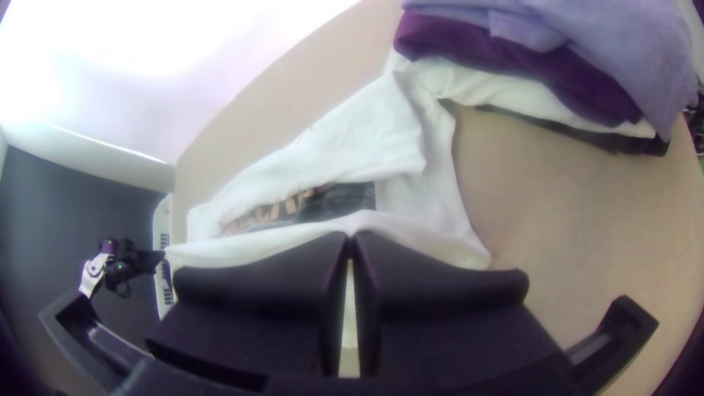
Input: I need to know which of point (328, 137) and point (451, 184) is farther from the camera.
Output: point (328, 137)
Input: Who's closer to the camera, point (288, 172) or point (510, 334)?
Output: point (510, 334)
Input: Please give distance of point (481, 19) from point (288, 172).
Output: approx. 11.5 inches
